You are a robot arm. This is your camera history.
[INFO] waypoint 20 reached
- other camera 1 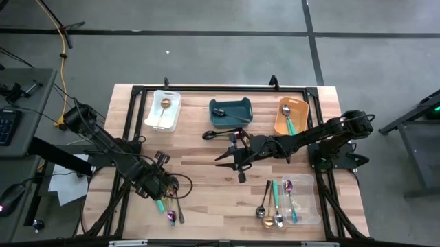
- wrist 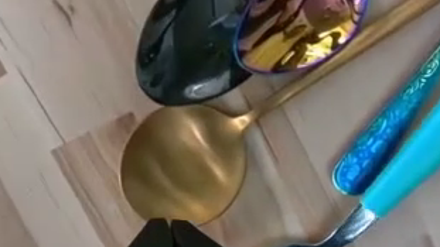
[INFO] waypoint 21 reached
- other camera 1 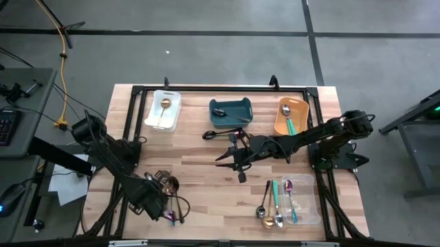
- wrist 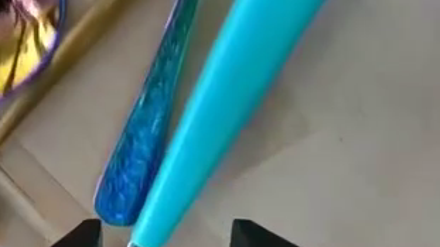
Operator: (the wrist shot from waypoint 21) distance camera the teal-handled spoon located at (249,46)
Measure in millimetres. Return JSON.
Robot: {"result_mm": 121}
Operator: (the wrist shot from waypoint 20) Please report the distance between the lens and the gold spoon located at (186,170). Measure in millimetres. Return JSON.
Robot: {"result_mm": 199}
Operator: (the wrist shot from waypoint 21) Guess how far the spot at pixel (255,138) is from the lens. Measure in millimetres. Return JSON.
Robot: {"result_mm": 145}
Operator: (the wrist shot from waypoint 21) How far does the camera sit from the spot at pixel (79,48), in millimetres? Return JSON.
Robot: {"result_mm": 126}
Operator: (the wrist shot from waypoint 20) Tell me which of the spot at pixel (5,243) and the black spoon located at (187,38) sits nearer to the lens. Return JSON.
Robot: {"result": "black spoon located at (187,38)"}
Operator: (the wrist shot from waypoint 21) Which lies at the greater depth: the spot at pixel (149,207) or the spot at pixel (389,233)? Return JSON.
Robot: {"result": "spot at pixel (389,233)"}
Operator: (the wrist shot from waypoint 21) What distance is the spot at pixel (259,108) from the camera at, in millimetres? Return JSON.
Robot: {"result_mm": 141}
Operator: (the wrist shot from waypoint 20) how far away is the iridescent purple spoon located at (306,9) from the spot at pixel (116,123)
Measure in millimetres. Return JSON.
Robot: {"result_mm": 88}
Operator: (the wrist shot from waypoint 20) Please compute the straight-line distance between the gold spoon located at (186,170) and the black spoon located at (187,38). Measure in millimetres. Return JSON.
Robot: {"result_mm": 56}
